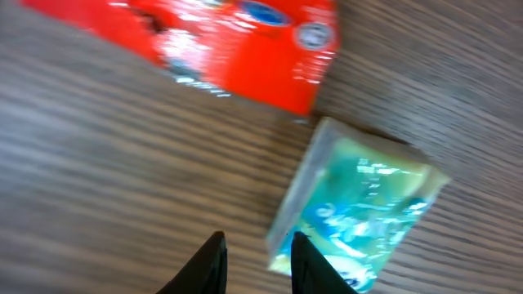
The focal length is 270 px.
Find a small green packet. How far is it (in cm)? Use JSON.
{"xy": [359, 213], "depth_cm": 10.5}
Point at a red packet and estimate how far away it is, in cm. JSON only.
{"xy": [229, 49], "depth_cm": 8.2}
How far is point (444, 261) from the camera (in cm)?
15.6
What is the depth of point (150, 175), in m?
0.127
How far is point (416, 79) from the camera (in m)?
0.114
